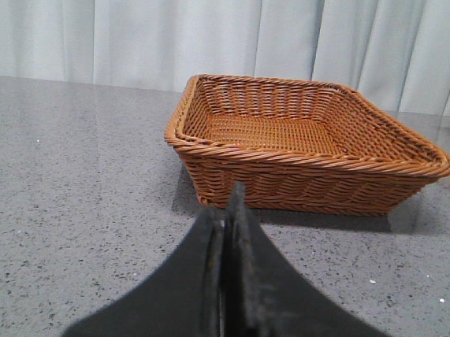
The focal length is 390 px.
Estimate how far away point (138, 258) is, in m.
0.267
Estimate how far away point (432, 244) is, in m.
0.320
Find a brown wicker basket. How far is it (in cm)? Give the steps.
Position in the image: (308, 176)
Edge pixels: (164, 138), (448, 154)
Apparent size = √((448 − 164)² + (154 − 138)²) = 284 px
Actual size ≈ 24.2 cm
Distance = focal length × actual size ÷ apparent size = 390 × 24.2 ÷ 284 = 33.2 cm
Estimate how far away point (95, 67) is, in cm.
76.6
